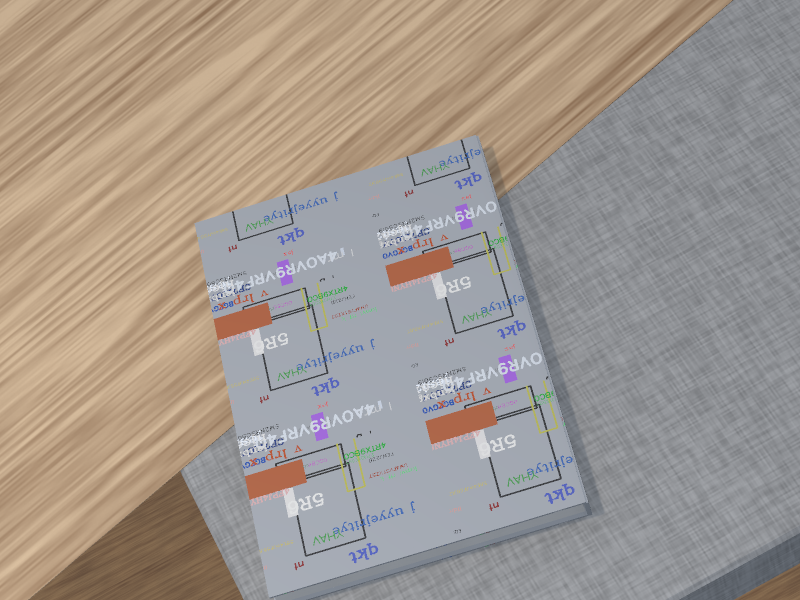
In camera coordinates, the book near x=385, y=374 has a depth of 102 centimeters.
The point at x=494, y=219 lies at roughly 105 centimeters from the camera.
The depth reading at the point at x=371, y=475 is 99 centimeters.
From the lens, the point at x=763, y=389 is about 98 centimeters away.
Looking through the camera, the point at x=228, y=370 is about 104 centimeters away.
